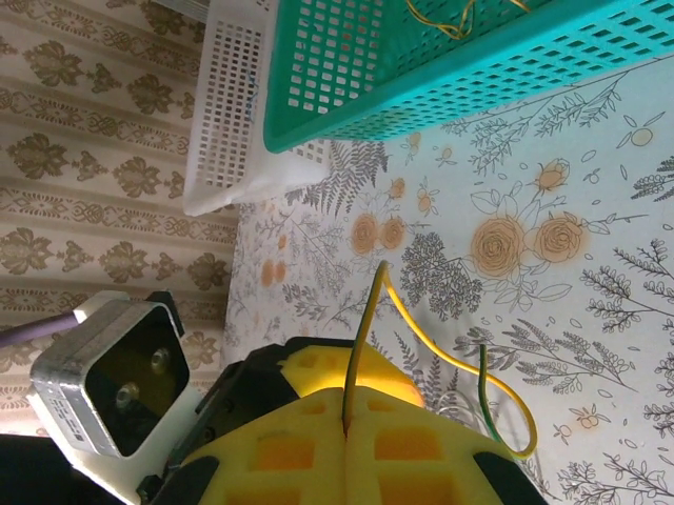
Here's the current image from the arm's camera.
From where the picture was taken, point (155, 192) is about 0.688 m away.
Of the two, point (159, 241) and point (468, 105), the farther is point (159, 241).
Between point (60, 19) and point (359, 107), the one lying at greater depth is point (60, 19).
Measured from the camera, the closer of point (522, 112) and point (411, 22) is point (522, 112).
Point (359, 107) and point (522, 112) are 0.113 m apart.
